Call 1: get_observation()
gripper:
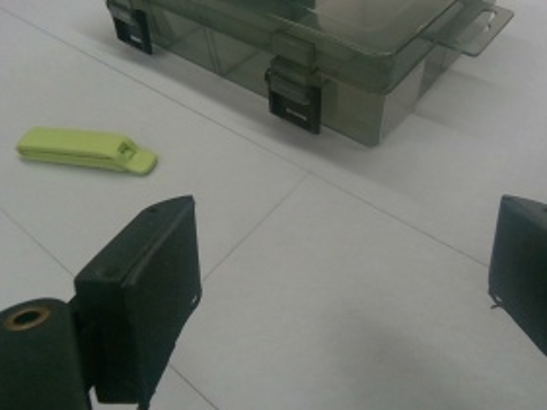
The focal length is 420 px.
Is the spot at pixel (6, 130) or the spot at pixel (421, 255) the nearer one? the spot at pixel (421, 255)
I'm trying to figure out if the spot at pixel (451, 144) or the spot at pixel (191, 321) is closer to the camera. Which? the spot at pixel (191, 321)
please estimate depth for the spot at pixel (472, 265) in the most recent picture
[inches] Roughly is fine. roughly 6 inches
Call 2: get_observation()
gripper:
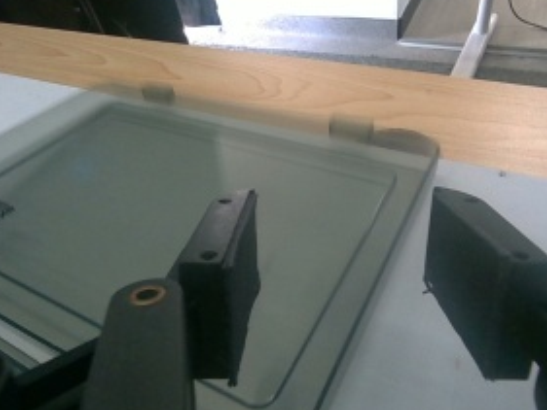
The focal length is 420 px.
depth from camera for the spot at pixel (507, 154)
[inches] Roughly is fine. roughly 8 inches
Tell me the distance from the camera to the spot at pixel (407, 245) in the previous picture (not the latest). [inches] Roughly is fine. roughly 6 inches
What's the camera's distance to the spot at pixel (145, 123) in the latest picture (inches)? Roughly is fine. roughly 10 inches
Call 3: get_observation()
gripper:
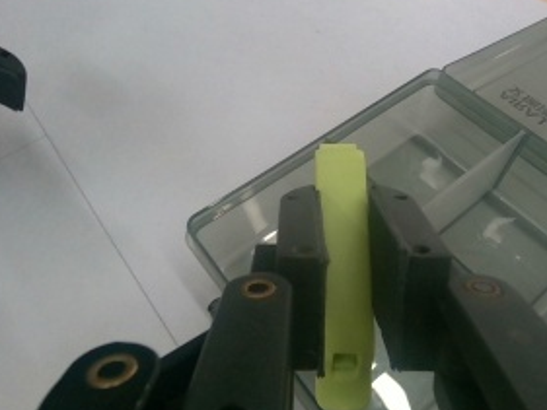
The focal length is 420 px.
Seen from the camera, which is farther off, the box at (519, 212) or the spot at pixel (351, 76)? the spot at pixel (351, 76)
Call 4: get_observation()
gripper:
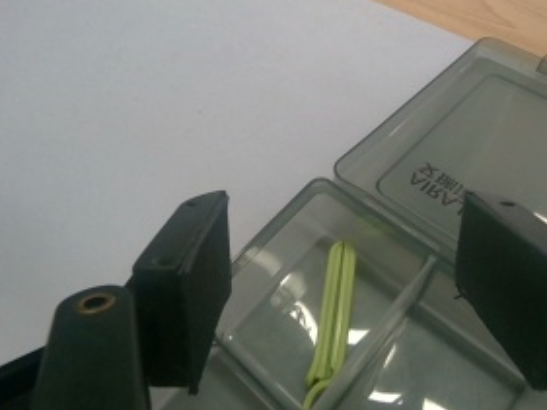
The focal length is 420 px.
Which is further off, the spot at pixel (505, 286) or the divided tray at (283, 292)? the divided tray at (283, 292)
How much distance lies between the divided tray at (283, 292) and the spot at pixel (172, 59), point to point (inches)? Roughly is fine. roughly 6 inches
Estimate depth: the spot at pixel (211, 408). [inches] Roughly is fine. roughly 6 inches
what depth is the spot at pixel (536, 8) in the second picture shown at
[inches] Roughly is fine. roughly 61 inches
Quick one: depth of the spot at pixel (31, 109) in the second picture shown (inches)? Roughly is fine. roughly 11 inches
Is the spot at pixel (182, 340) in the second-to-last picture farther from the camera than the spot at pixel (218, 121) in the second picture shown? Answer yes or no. no
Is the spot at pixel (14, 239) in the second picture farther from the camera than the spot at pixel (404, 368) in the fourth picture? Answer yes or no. yes
